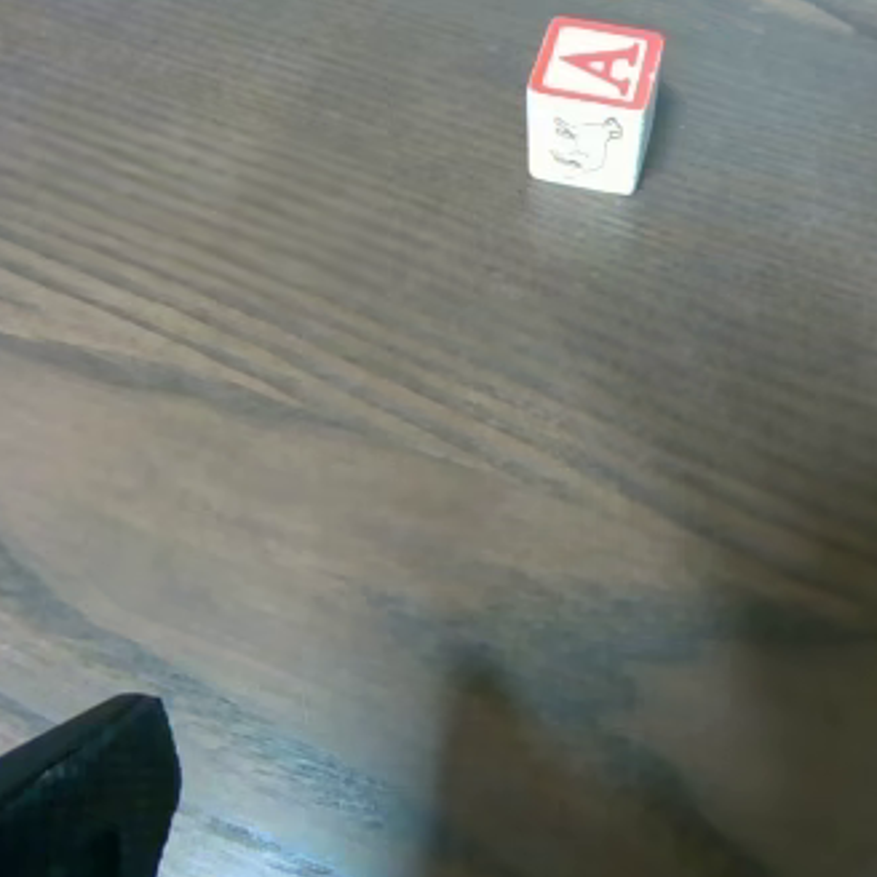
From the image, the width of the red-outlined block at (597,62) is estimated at 3.0 cm.
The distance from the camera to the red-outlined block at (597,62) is 22.1 cm.
